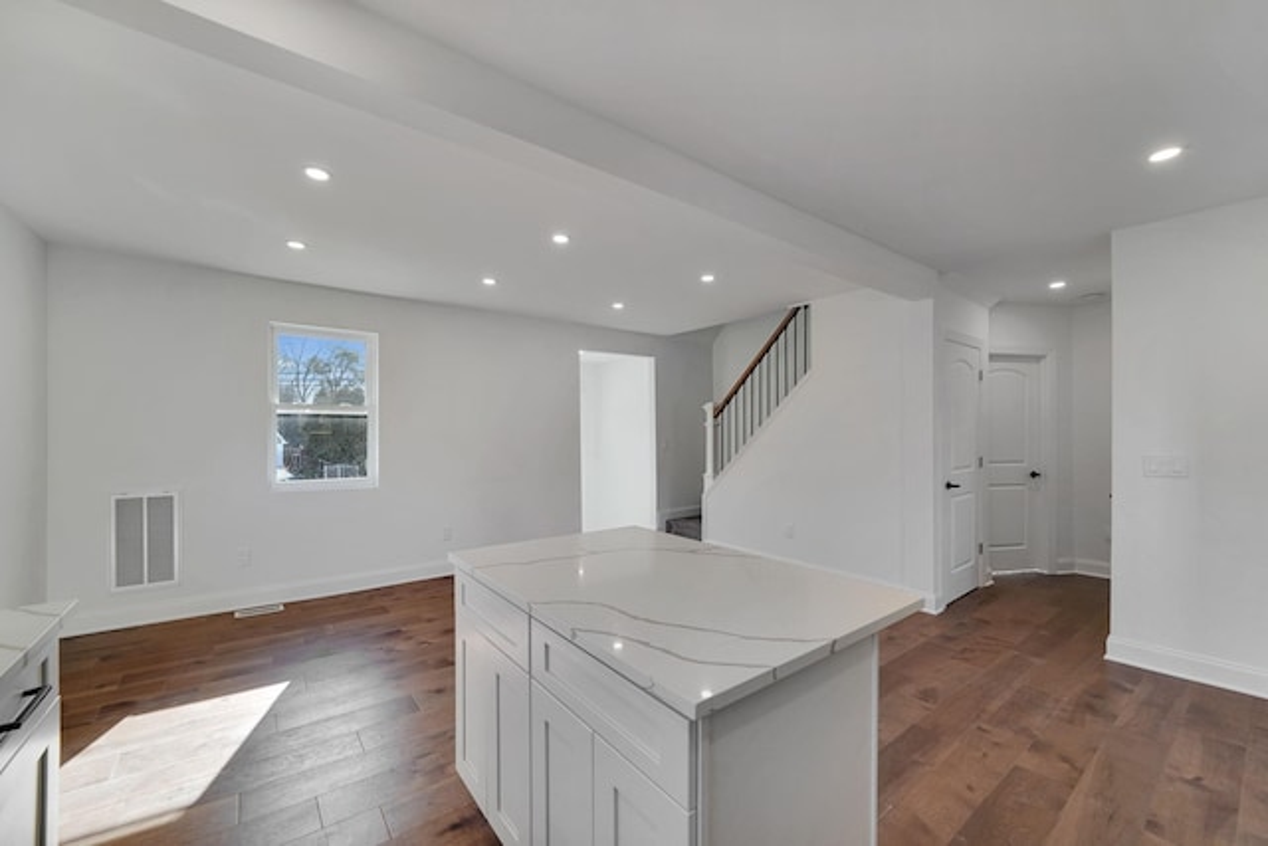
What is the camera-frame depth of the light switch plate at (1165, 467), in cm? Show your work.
Edges: (1142, 466), (1188, 466)
True size parallel to the image plane: about 25.1 cm
Size in pixels = 1188 - 1142 = 46 px
Focal length: about 520 px
Distance = focal length * true size / size in pixels = 520 * 25.1 / 46 = 283.7 cm
